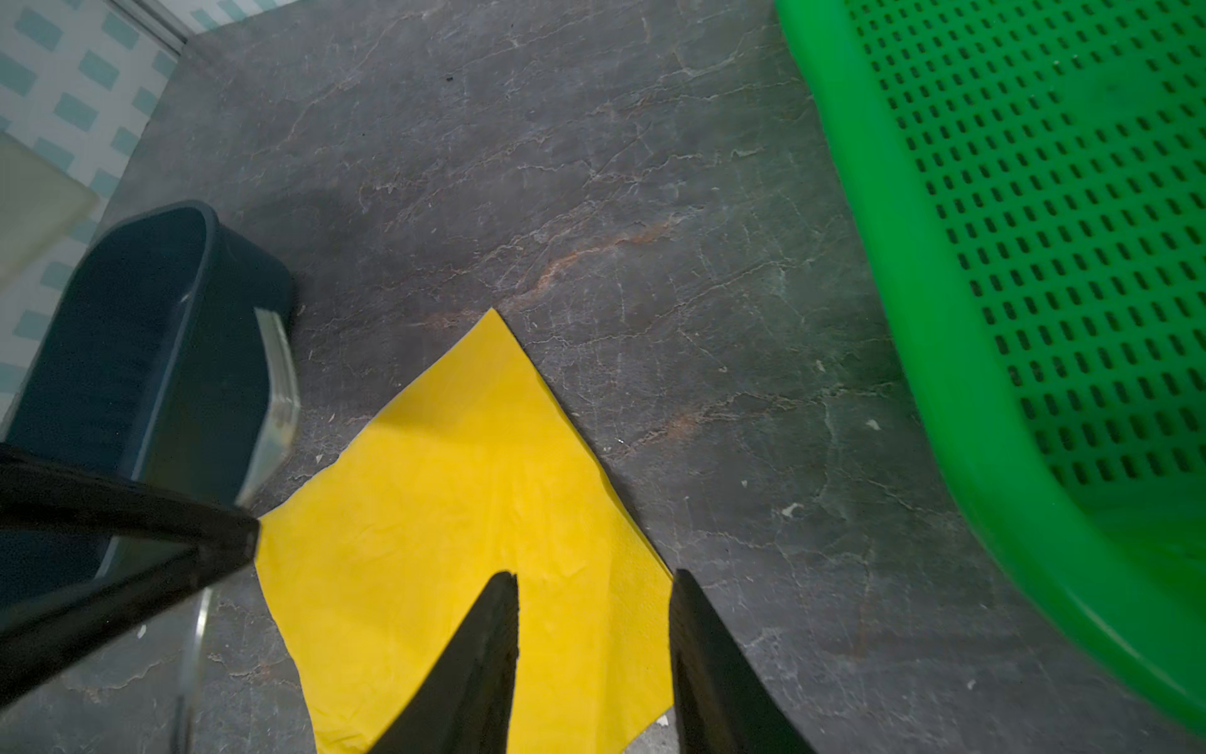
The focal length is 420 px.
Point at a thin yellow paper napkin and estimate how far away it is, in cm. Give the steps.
Pixel: (467, 488)
Endpoints: (306, 699), (613, 491)
Size in the image = √((613 − 306)² + (699 − 491)²) = 371 px
Actual size ≈ 19.6 cm
Distance from the camera = focal length × actual size / size in the image = 420 × 19.6 / 371 = 22.2 cm
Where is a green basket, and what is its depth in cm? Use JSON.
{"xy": [1015, 121], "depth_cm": 18.1}
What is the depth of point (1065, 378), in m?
0.153
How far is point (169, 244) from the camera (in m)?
0.326
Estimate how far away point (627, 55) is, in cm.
27.8
